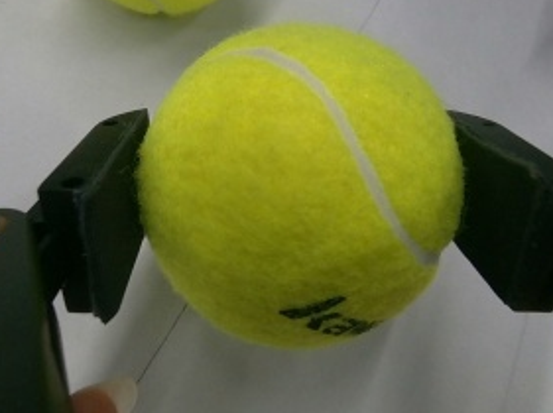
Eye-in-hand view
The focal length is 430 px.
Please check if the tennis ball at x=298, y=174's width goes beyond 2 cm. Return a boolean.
true

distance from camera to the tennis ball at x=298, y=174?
approx. 71 mm

